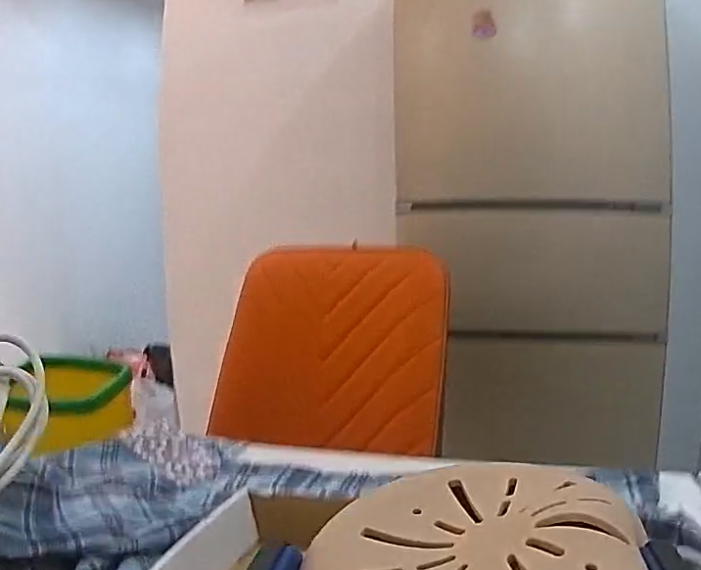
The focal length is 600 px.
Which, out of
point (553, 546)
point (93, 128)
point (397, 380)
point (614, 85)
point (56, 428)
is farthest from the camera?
point (93, 128)

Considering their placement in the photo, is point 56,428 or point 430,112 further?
point 430,112

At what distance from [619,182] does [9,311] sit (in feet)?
8.999

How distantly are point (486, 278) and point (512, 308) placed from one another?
0.075 m

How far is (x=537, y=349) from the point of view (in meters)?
1.096

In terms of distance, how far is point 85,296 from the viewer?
3.096 m

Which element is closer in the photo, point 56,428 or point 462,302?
point 56,428

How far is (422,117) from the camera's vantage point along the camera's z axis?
1116 millimetres

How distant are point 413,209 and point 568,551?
1.075 meters

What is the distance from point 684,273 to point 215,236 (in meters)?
1.402

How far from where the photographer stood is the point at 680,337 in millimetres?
1495

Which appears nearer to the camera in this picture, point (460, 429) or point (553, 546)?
point (553, 546)

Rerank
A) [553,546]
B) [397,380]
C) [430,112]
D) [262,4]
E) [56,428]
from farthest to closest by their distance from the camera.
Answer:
1. [262,4]
2. [430,112]
3. [397,380]
4. [56,428]
5. [553,546]

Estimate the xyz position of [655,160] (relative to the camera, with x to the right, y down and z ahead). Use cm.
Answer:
(54.0, -24.7, 98.4)

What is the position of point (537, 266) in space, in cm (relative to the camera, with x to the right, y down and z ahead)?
(34.2, -3.8, 107.8)

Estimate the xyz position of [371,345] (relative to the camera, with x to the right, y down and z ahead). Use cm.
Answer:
(2.6, 7.3, 73.4)

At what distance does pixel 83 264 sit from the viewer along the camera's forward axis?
308.4cm

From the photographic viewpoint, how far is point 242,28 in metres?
1.766

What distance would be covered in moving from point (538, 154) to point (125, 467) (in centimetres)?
87.9

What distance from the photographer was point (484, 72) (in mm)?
1068

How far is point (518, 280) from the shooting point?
109.3 centimetres

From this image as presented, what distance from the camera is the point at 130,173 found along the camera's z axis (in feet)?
11.001

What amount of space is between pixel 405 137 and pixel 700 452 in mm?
1227
